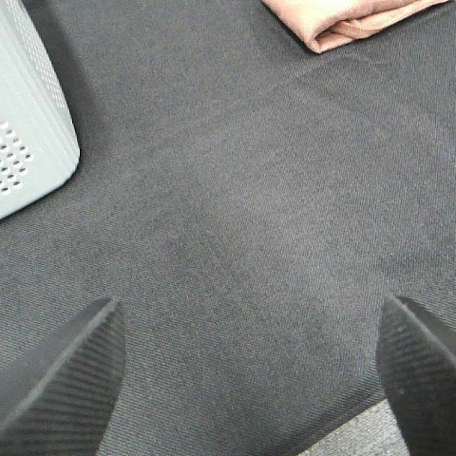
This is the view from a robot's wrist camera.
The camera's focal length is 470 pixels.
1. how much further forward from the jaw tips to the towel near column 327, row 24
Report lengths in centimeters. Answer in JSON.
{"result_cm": 40.7}
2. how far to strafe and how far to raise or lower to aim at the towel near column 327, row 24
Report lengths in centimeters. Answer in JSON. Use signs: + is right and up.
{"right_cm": 8.3, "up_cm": 7.6}
